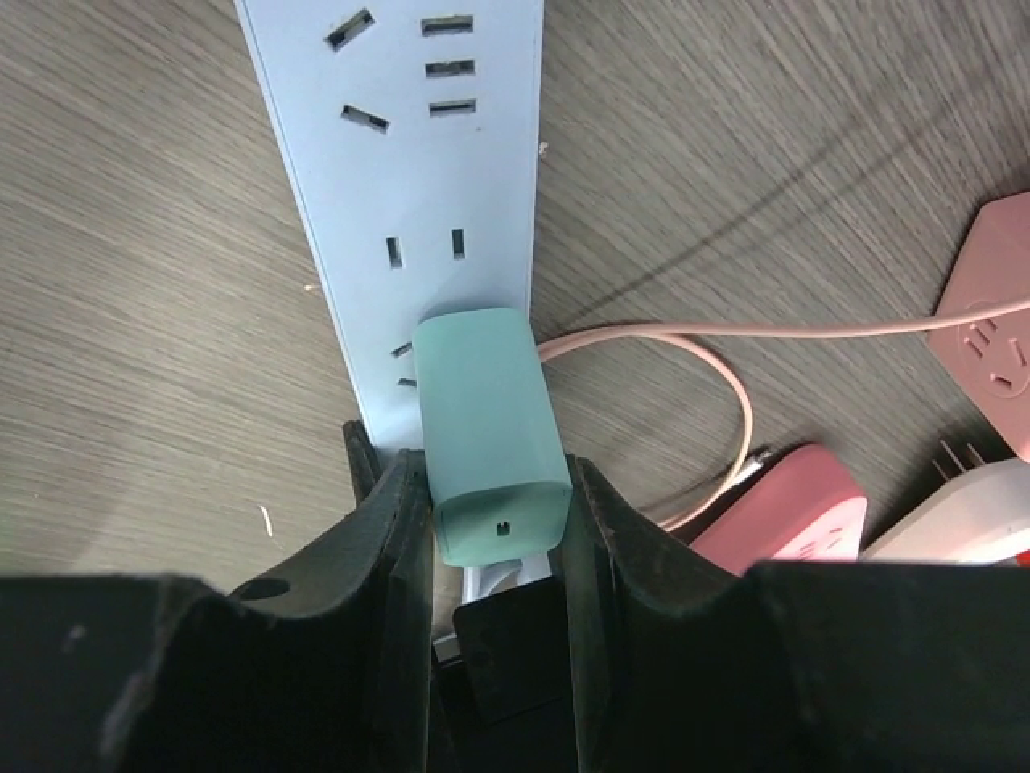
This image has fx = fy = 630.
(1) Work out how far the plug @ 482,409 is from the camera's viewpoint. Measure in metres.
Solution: ~0.129 metres.
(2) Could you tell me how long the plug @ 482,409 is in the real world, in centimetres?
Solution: ~5.6 centimetres.
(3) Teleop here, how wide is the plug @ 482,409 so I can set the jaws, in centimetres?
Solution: ~2.7 centimetres.
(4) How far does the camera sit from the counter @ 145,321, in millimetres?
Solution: ~173 millimetres.
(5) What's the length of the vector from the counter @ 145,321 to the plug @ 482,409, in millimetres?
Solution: ~107 millimetres.
